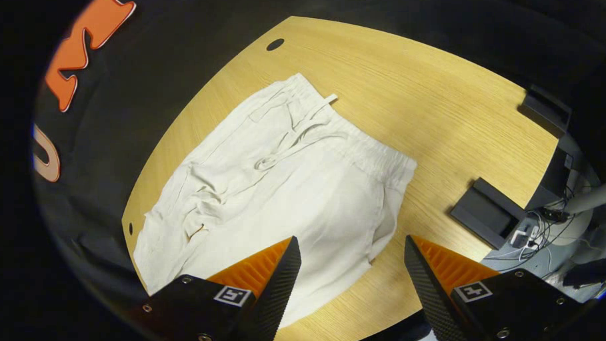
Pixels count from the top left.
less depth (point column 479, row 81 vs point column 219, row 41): point column 479, row 81
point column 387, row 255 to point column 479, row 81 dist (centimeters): 28
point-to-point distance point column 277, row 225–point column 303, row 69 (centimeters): 30
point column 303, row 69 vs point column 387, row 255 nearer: point column 387, row 255
